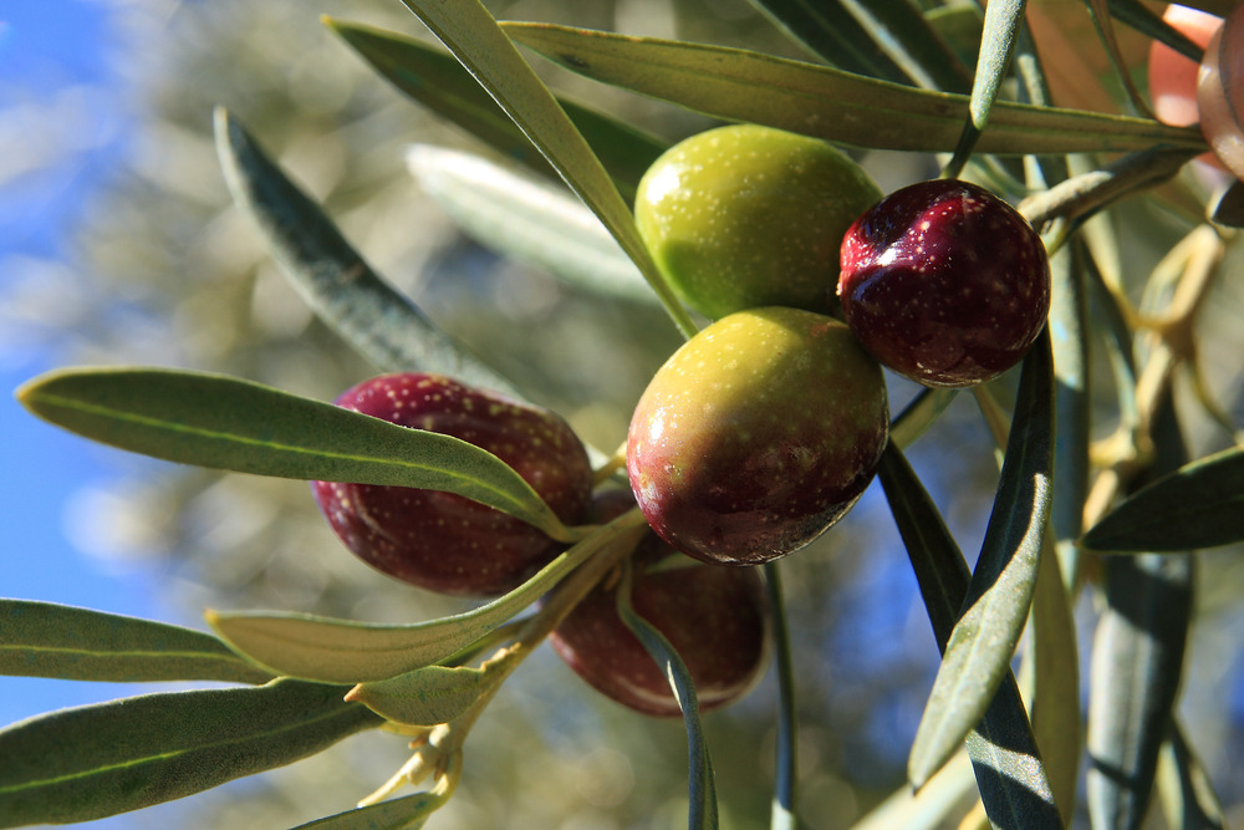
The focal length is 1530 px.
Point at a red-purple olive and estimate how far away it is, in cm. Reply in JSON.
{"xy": [448, 518], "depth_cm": 13.2}
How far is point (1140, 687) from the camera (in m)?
0.144
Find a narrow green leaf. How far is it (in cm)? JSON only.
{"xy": [829, 98], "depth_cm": 11.8}
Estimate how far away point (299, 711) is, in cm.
11.9
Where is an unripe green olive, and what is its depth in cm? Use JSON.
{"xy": [756, 436], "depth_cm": 11.2}
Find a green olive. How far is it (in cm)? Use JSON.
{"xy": [751, 217], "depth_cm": 12.5}
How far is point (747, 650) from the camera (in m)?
0.146
